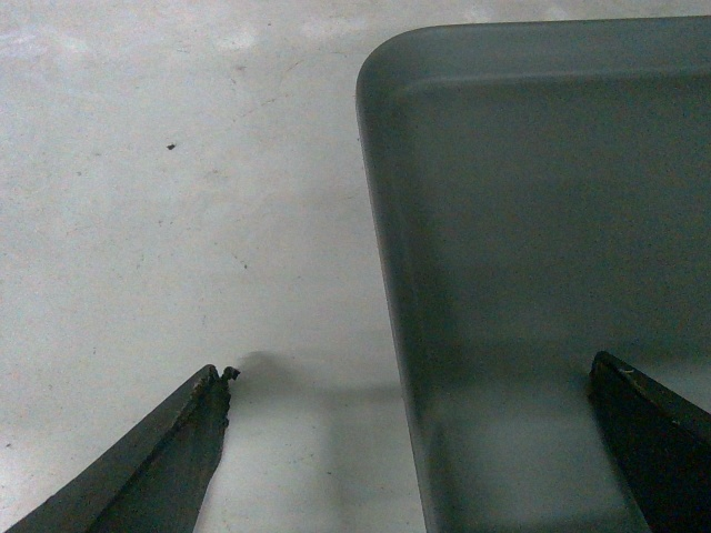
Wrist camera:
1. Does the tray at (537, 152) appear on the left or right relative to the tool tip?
Right.
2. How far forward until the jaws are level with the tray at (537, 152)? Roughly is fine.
7 centimetres.
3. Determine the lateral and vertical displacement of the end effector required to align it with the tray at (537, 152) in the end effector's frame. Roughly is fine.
Right by 5 centimetres; up by 3 centimetres.
